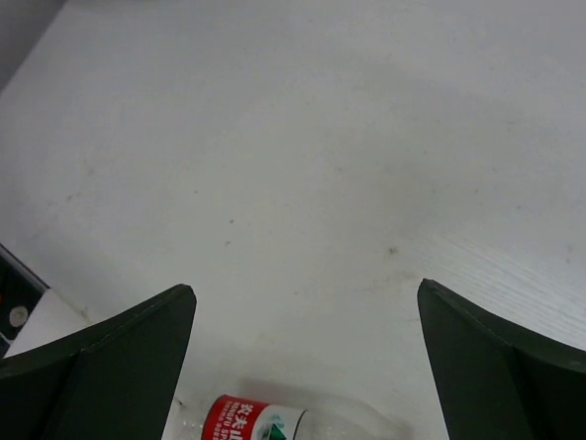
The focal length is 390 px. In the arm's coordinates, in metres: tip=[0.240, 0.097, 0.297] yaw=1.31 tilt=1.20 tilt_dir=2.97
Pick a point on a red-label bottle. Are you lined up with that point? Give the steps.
Red-label bottle: pixel (288, 436)
Going straight down, the gripper lands at: (380, 340)
Gap right in the picture ≈ -0.082 m
Gap up in the picture ≈ -0.085 m
Picture right, in the arm's axes = (cos(yaw), sin(yaw)) = (cos(1.31), sin(1.31)) = (0.258, 0.966)
Picture up, in the arm's axes = (-sin(yaw), cos(yaw)) = (-0.966, 0.258)
Move = gap right · picture right + gap up · picture up = -0.082 · (0.258, 0.966) + (-0.085) · (-0.966, 0.258) = (0.061, -0.101) m
Target = tip + move = (0.240, 0.097) + (0.061, -0.101) = (0.301, -0.004) m
Length of the move = √(0.061² + (-0.101)²) = 0.118 m
Lined up (within 0.02 m)? 0.118 ≥ 0.02, so no
